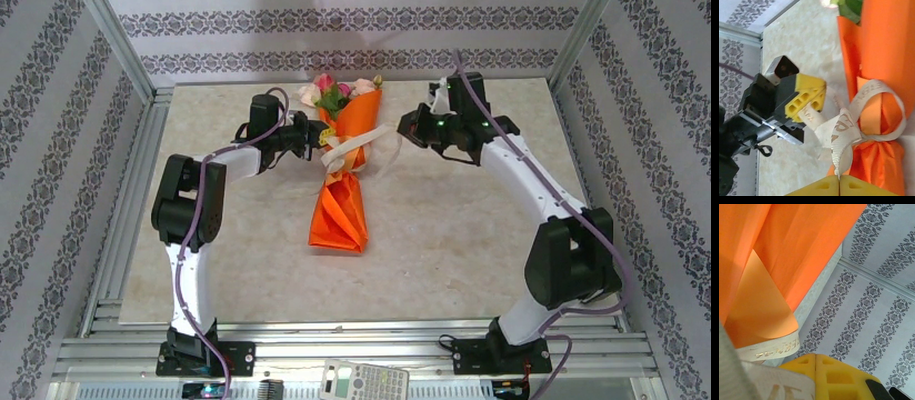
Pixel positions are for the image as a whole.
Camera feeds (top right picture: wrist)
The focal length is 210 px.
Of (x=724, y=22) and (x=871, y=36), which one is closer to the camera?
(x=871, y=36)

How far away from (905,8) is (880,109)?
125 mm

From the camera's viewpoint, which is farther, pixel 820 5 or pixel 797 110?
pixel 820 5

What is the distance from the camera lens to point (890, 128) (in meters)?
0.259

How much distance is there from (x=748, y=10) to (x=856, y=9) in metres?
0.436

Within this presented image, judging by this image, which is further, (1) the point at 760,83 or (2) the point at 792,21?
(2) the point at 792,21

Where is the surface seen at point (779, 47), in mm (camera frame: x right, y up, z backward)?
(-109, 150, -640)

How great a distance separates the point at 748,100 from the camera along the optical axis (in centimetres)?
27.4

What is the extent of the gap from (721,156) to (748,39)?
593 millimetres

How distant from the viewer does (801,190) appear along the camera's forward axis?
2.96 inches

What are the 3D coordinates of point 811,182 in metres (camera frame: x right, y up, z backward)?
(-0.013, -0.190, -0.463)

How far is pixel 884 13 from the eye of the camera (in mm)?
251

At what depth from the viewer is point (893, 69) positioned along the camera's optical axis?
0.246 metres

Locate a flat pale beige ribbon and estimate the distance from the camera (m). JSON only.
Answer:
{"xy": [881, 111], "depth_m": 0.258}

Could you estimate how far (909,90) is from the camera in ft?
0.819

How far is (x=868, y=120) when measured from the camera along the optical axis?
27.4 cm

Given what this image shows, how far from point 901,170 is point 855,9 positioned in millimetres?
259

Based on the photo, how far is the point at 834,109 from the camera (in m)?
0.417
